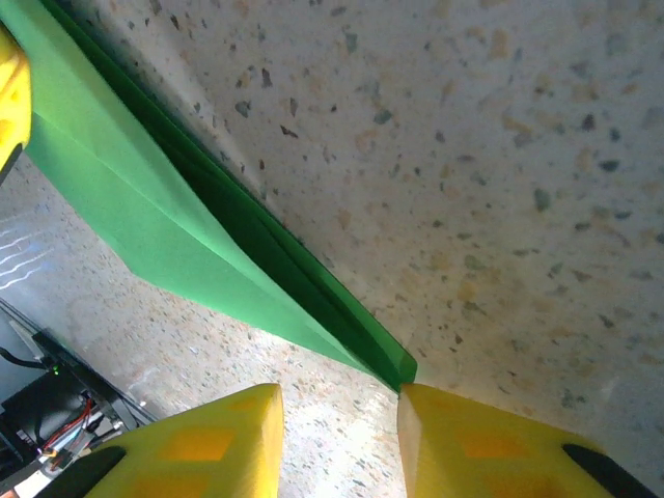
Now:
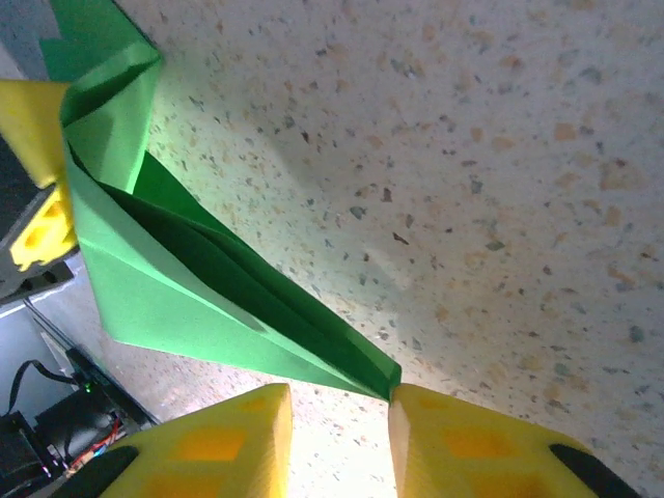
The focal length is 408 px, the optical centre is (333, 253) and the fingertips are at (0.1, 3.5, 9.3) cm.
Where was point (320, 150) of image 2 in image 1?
[192, 36]
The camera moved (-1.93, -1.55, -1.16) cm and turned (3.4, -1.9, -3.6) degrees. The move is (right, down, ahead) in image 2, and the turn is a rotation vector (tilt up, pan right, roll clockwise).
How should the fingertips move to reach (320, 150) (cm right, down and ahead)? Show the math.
In image 1: (192, 36)
Lens distortion: small
With the camera's turn undone = (192, 36) rotated by (-3.4, 1.9, 3.6) degrees = (223, 61)
Shift in x = 223 − 320 = -97 px
Pixels from centre = 223 − 333 = -110 px
Depth = (focal length × move right − pixels from centre × move ahead) / shift = (408 × (-1.93) − (-110) × (-1.16)) / (-97) = (-787.44 − 127.6) / (-97) = -915.04 / (-97) = 9.4 cm
Right of the camera = (x − centre x) × depth / focal length = (320 − 333) × 9.4 / 408 = -0.3 cm
Down from the camera = (y − centre y) × depth / focal length = (150 − 253) × 9.4 / 408 = -2.4 cm
Offset = (right, down, depth) − fingertips = (-0.3, -2.4, 9.4) − (0.1, 3.5, 9.3) = (-0.4, -5.9, 0.1) cm
If I closed now, would that point be between the fingertips? no
